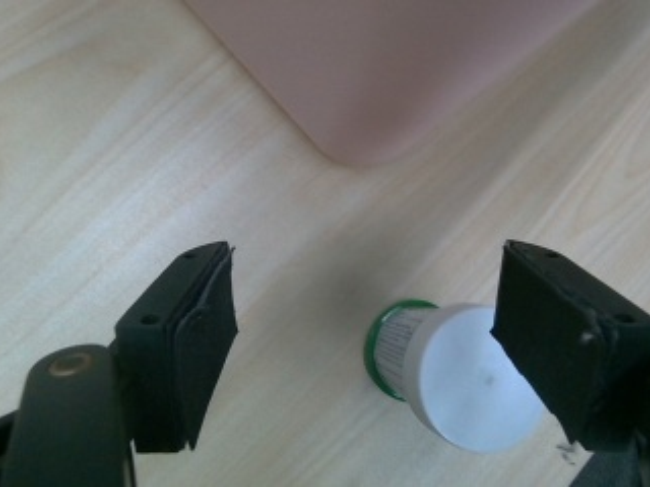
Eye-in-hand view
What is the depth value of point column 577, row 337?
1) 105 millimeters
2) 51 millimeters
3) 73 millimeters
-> 3
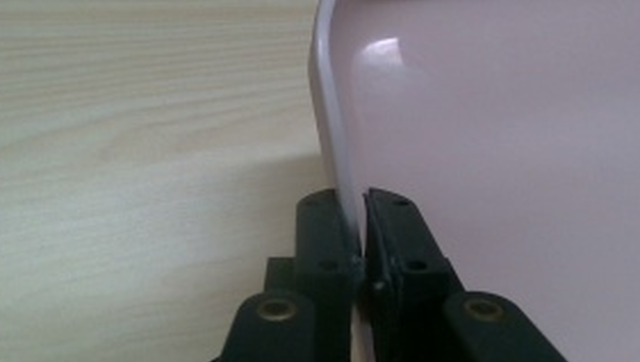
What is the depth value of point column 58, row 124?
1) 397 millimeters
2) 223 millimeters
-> 2
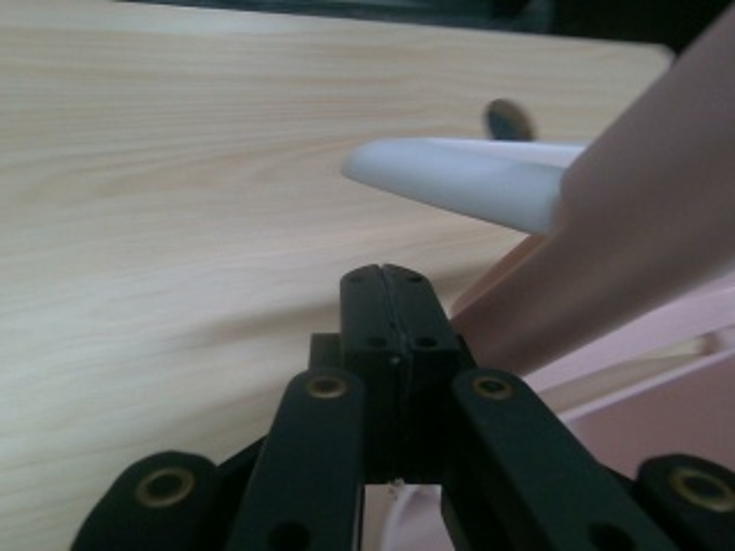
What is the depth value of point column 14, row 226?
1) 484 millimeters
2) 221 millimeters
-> 2
